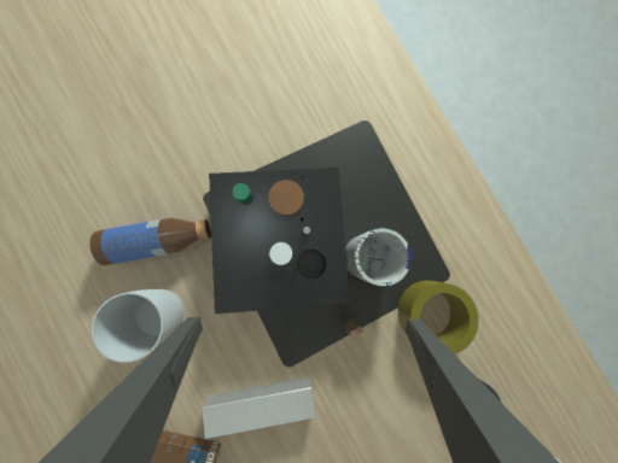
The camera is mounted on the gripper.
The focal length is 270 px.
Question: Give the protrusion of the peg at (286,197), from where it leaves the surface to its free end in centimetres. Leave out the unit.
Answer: 0.6

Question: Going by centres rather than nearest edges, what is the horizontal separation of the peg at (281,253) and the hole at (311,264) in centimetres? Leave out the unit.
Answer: 4.4

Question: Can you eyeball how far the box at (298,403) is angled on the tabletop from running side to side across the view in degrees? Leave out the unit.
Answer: 8

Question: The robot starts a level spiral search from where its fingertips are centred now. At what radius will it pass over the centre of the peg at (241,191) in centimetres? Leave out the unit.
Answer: 13.8

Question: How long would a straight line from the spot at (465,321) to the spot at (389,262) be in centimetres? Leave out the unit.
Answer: 14.3

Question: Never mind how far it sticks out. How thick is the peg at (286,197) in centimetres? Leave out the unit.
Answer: 4.9

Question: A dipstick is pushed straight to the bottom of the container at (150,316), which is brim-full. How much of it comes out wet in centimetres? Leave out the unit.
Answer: 8.2

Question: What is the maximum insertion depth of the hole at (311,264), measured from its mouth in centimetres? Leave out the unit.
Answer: 2.7

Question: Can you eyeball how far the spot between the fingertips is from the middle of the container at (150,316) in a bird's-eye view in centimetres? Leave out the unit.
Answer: 21.2

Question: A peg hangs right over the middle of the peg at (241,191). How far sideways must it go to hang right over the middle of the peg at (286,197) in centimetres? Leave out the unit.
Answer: 5.8

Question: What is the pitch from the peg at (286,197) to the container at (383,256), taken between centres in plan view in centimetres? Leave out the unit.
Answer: 15.3

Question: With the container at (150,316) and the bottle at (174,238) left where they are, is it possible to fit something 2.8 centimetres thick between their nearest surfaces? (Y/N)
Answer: Y

